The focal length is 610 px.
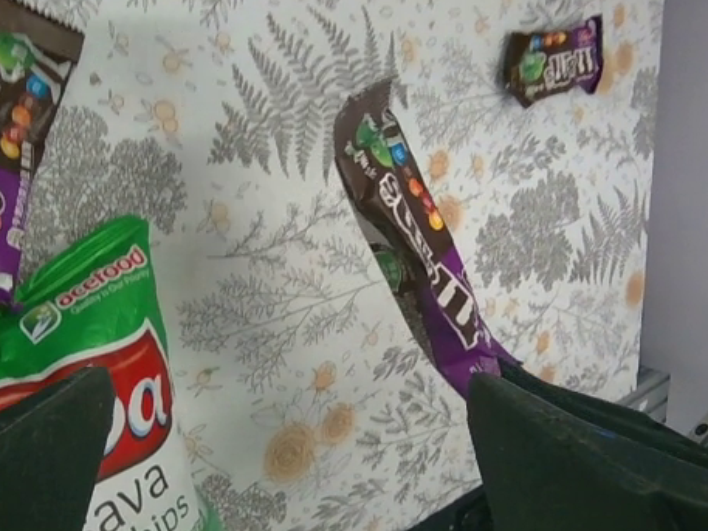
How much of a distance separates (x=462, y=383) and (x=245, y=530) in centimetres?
21.5

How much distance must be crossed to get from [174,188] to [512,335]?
338 millimetres

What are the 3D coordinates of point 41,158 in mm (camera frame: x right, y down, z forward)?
(-140, -48, 263)

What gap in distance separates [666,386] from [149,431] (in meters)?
0.711

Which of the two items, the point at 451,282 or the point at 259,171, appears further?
the point at 259,171

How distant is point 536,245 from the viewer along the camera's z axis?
1.800 feet

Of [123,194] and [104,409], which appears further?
[123,194]

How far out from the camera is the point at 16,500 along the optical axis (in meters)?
0.092

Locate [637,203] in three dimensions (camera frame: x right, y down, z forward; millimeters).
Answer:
(292, -63, 665)

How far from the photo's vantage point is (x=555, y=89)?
0.500 metres

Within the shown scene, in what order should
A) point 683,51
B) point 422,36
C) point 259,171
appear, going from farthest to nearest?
point 683,51
point 422,36
point 259,171

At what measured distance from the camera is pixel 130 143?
11.66 inches

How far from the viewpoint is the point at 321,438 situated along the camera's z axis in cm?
40.4

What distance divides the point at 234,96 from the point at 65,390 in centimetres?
24.6

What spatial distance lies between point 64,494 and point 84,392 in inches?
0.87

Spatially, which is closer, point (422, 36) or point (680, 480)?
point (680, 480)

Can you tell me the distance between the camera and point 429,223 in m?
0.243

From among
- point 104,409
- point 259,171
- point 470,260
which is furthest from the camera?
point 470,260

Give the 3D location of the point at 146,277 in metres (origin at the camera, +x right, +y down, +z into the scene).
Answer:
(-0.091, 0.005, 0.259)

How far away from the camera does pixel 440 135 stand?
44.8 centimetres

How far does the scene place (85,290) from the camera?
242 millimetres

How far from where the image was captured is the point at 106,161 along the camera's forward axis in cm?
28.8

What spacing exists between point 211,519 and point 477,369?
6.30 inches
